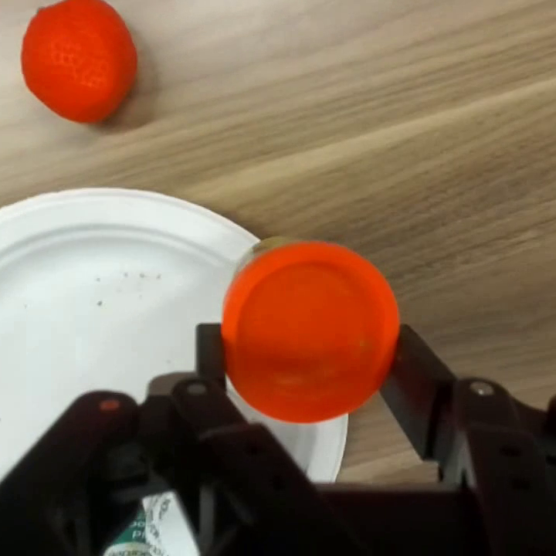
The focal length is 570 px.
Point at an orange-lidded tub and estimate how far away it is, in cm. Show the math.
Position in the image: (311, 327)
Endpoints: (301, 423), (318, 242)
Span in pixels = √((318 − 301)² + (423 − 242)²) = 182 px
Physical span ≈ 5.1 cm
Depth = focal length × physical span / span in pixels = 570 × 5.1 / 182 = 16.0 cm
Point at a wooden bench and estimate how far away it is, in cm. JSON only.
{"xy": [477, 154], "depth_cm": 25.3}
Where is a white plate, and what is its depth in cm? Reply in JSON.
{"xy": [15, 354], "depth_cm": 27.5}
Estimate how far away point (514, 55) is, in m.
0.243
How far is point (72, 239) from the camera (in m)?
0.251
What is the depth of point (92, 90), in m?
0.207
